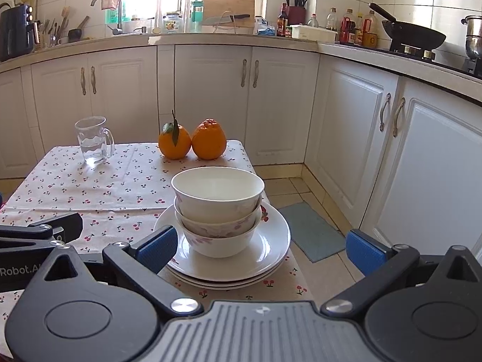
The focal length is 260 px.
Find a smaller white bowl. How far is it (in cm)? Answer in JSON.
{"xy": [233, 228], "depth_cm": 27.6}
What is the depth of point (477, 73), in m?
0.572
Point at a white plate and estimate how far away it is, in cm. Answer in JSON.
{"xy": [268, 246], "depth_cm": 33.2}
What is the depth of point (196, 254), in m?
0.320
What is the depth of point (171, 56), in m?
1.115
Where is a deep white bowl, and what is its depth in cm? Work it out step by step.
Location: (217, 204)
Endpoints: (176, 195), (260, 195)
Size in pixels = 260 − 176 = 84 px
Actual size ≈ 9.1 cm
Depth = focal length × actual size ÷ size in pixels = 260 × 9.1 ÷ 84 = 28.2 cm
